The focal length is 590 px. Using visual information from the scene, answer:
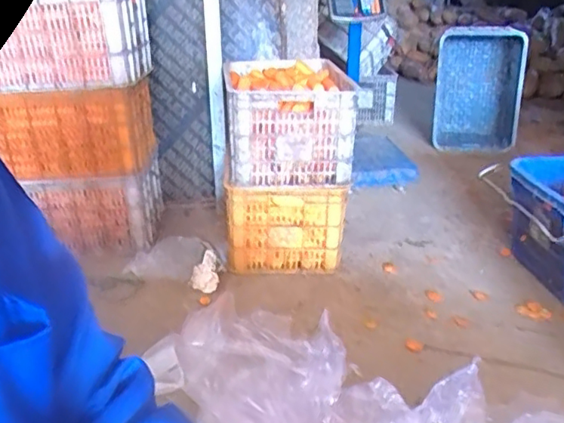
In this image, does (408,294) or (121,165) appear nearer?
(408,294)

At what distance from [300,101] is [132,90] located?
547mm

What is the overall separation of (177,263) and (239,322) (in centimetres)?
89.6

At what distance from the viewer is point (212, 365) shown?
3.064ft

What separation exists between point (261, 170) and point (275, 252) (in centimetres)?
23.9

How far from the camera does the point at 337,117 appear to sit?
154.8 cm

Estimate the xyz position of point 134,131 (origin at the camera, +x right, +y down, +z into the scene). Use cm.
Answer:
(-44.6, -24.4, 178.6)

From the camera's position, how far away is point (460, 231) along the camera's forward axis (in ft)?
6.290

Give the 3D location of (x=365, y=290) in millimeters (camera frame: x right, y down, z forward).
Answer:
(229, 217, 1621)

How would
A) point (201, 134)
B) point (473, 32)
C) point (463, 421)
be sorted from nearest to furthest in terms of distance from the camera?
point (463, 421), point (201, 134), point (473, 32)

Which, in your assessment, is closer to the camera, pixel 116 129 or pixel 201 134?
pixel 116 129

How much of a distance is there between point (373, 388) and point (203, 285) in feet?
2.468

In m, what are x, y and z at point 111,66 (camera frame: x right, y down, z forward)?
(-0.482, -0.409, 1.665)

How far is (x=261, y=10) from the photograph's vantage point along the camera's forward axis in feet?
7.025

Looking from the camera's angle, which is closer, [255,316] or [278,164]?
[255,316]

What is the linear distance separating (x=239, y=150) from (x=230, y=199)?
16.4 centimetres

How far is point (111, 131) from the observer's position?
1.738 m

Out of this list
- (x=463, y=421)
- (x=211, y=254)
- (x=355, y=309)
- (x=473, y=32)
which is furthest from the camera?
(x=473, y=32)

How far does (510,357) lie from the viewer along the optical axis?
1.315m

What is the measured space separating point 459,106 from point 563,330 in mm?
1538

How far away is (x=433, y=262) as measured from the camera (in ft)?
5.824

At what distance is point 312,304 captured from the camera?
157.0cm

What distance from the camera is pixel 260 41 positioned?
2.134m
